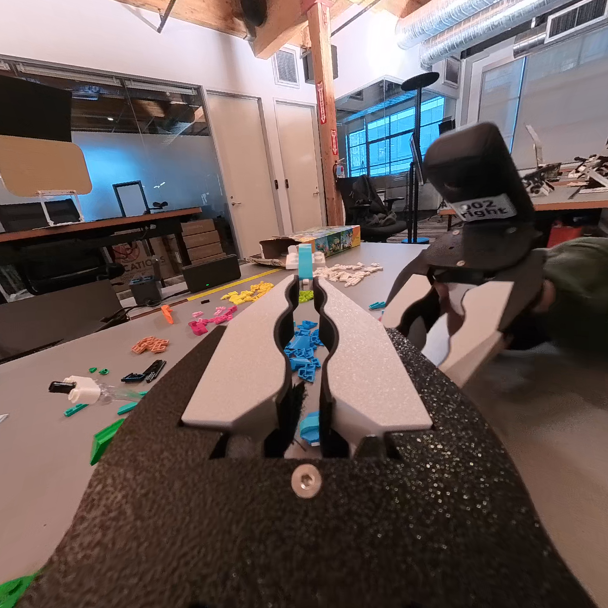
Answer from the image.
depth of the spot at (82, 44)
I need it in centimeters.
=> 267.1 cm
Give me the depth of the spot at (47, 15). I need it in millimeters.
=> 2481 mm
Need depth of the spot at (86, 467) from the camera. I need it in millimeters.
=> 190 mm
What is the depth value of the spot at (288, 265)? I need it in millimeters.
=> 156 mm
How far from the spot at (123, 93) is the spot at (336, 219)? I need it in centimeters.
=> 303.0 cm
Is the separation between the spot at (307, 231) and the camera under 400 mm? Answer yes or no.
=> no
